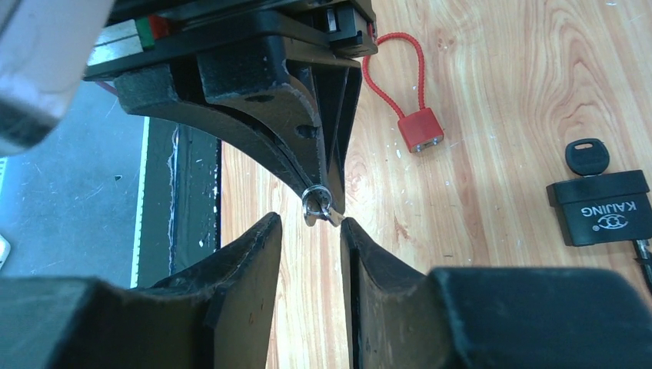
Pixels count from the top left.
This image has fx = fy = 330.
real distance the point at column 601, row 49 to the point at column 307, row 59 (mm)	315
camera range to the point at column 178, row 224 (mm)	405
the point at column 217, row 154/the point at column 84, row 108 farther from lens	point at column 84, row 108
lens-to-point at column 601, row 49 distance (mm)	278
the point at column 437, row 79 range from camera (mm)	326
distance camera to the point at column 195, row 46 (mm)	78
